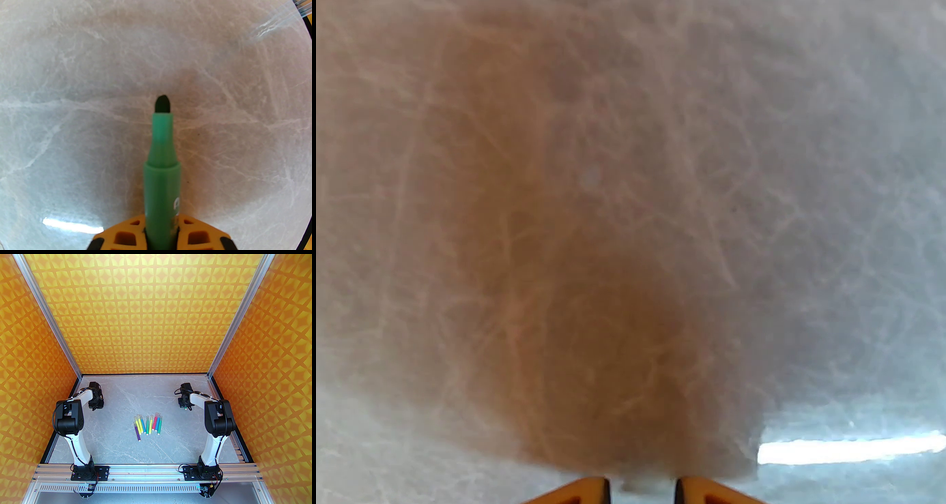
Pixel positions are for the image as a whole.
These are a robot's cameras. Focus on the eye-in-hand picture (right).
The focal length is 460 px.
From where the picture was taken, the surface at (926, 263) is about 8.1 centimeters away.
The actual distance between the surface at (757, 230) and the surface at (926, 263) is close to 3.9 centimeters.
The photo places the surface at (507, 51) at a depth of 8.1 centimeters.
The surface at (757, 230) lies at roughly 8.4 centimeters from the camera.
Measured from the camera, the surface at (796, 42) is 7.6 centimeters away.
